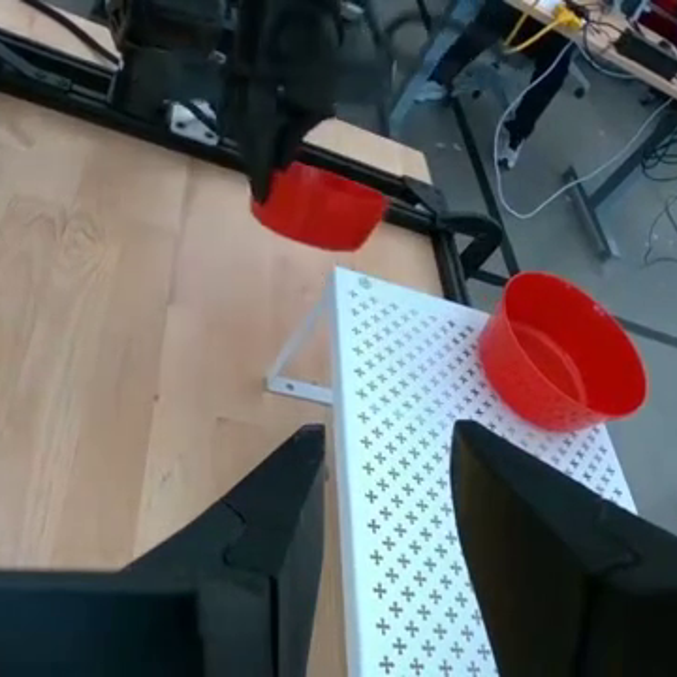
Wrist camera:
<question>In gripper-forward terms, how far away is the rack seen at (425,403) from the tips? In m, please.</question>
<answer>I'd say 0.246 metres.</answer>
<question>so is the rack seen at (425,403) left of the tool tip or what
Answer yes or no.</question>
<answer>no</answer>
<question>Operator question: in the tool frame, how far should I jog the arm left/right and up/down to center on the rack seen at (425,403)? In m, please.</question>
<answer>Move the gripper 0.052 metres to the right and 0.113 metres down.</answer>
